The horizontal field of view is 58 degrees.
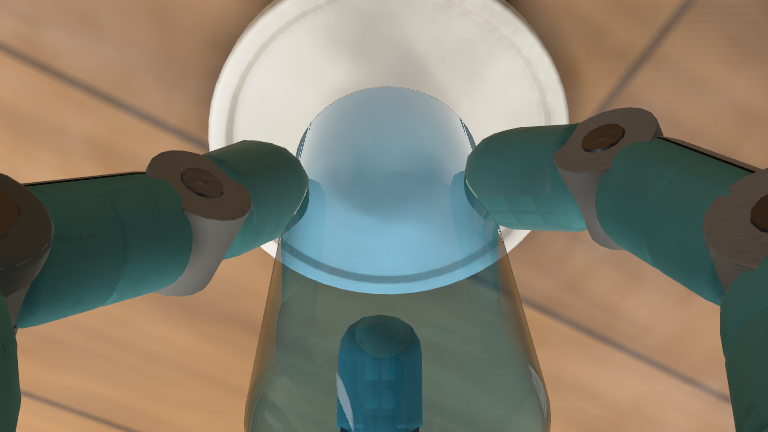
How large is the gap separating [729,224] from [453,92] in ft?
0.354

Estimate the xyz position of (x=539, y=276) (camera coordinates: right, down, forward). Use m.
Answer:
(0.053, 0.021, 0.237)

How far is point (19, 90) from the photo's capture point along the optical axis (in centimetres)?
20.0

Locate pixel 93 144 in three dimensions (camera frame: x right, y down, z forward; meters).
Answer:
(-0.087, -0.022, 0.209)

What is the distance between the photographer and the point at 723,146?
211mm

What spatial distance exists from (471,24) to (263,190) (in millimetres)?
80

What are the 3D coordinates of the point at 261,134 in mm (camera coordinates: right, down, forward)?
(-35, -23, 200)

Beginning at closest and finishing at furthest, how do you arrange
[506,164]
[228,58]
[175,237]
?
[175,237] < [506,164] < [228,58]

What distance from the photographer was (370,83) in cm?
19.2

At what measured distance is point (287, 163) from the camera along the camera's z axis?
0.482ft

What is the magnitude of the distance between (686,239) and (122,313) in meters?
0.199

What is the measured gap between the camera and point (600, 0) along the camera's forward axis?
7.38 inches

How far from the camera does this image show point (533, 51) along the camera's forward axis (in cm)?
18.5

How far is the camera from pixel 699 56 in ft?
0.643

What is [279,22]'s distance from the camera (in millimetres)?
181

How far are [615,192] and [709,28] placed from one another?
10.1 centimetres

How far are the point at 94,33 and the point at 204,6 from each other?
3.2cm

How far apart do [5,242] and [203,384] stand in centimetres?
18.3

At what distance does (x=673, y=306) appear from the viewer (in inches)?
9.61

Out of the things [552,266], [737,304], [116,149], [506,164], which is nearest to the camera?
[737,304]

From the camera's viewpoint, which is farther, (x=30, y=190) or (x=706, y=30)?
(x=706, y=30)

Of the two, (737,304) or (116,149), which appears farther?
(116,149)

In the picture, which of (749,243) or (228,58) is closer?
(749,243)
